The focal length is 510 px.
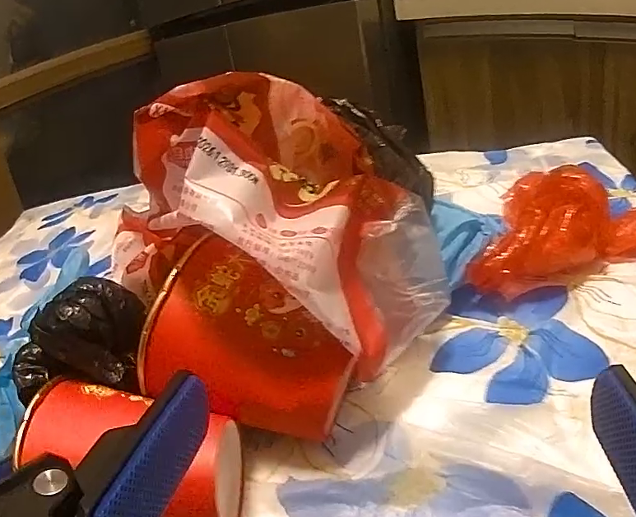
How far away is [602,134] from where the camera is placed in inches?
30.25

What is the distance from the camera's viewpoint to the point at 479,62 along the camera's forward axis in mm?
856

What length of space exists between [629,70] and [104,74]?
4.096 ft

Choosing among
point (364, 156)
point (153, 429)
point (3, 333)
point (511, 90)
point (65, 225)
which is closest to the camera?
point (153, 429)

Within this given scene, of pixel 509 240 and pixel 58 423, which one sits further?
pixel 509 240

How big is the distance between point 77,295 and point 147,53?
1280 mm

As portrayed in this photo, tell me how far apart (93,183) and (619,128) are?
1273 mm

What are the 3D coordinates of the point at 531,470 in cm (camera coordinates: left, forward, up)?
(-8.1, 17.6, -8.5)

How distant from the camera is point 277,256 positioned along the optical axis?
17.4cm

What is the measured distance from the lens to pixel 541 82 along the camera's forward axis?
31.41 inches

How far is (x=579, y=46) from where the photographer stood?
71.9cm

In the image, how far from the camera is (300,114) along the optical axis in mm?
216

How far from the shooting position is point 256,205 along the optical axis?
17.9 centimetres

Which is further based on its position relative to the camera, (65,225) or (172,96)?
(65,225)

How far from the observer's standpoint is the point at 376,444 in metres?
0.21

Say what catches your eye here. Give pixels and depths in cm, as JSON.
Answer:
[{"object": "crumpled red bag", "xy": [564, 230], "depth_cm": 25.8}]

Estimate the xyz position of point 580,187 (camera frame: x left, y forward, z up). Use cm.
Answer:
(-15.1, 26.4, 4.1)

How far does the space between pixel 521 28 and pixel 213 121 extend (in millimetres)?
787
